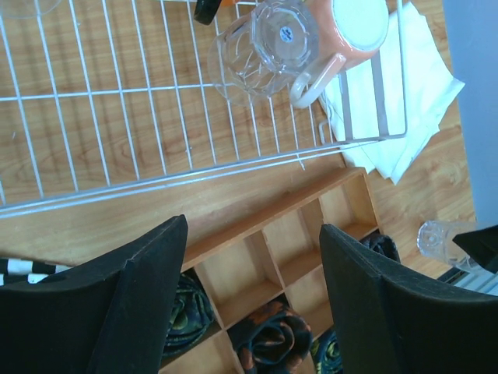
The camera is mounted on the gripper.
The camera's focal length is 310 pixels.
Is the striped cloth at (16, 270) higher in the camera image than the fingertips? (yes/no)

no

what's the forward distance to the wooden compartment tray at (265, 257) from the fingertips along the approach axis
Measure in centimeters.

9.3 centimeters

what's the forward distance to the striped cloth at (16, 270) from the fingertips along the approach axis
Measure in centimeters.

3.4 centimeters

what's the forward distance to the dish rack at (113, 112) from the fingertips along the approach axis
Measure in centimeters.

18.1 centimeters

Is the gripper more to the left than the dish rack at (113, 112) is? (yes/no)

no

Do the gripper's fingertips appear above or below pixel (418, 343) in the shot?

above

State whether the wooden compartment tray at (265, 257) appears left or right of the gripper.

right

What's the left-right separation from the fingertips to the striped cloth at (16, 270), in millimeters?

left by 219 millimeters

